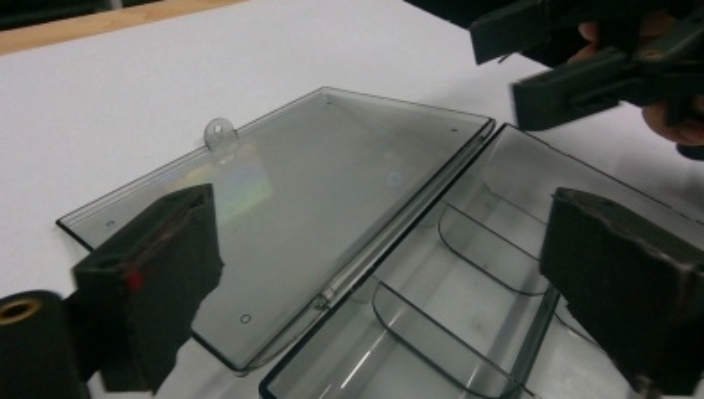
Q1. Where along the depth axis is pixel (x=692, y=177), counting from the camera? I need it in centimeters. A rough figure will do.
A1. 30

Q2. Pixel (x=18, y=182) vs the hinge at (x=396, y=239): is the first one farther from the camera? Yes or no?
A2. Yes

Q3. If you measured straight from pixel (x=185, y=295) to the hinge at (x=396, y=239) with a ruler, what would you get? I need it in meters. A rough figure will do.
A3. 0.08

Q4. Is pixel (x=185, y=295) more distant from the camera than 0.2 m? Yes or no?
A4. No

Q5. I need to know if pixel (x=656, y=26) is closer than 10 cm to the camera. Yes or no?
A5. No

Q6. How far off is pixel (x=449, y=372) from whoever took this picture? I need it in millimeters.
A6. 157

